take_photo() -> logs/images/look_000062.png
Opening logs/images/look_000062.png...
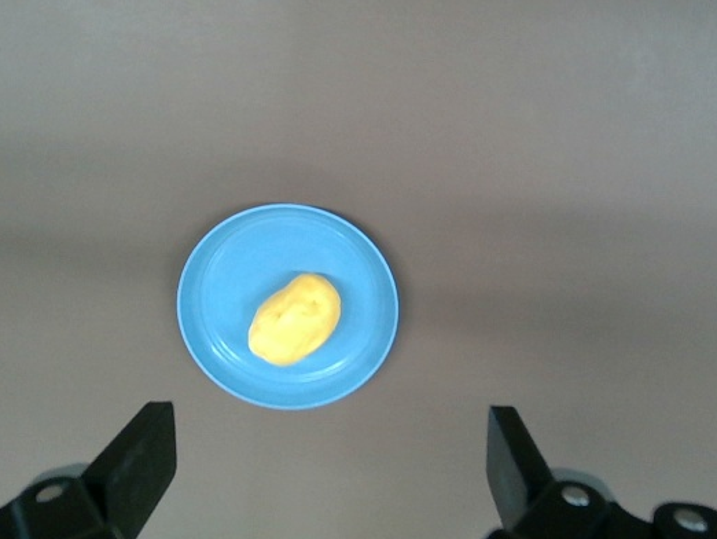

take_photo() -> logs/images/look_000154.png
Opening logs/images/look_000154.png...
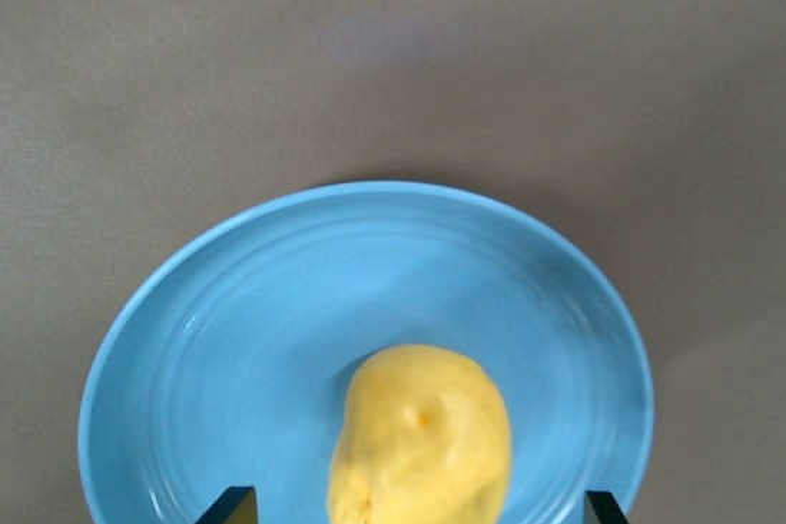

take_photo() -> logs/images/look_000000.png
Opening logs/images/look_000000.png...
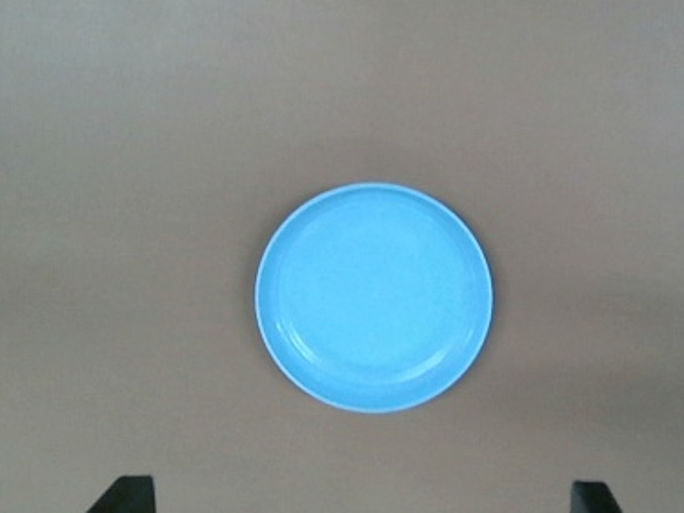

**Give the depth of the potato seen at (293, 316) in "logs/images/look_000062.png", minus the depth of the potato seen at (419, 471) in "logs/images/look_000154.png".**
27.7 centimetres

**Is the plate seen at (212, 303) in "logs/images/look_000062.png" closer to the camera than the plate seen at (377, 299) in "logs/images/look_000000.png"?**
yes

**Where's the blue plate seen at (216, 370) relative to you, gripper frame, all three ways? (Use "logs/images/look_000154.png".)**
7.5 centimetres left / 3.1 centimetres up / 3.6 centimetres forward

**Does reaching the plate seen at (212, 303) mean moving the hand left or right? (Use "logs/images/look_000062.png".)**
left

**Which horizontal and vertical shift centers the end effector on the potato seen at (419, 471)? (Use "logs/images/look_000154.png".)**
0.3 centimetres left / 0.3 centimetres up

